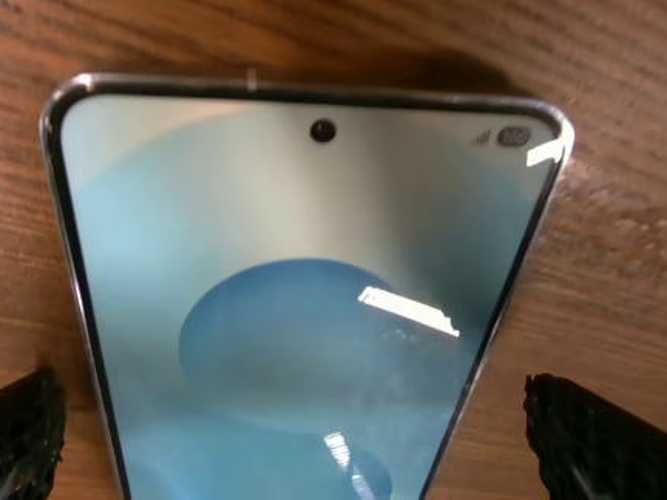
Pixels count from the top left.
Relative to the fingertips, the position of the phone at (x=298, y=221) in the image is higher.
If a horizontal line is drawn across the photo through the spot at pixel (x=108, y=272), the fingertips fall below it.
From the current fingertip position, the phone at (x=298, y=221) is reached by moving 0mm to the left, 39mm up and 2mm back.
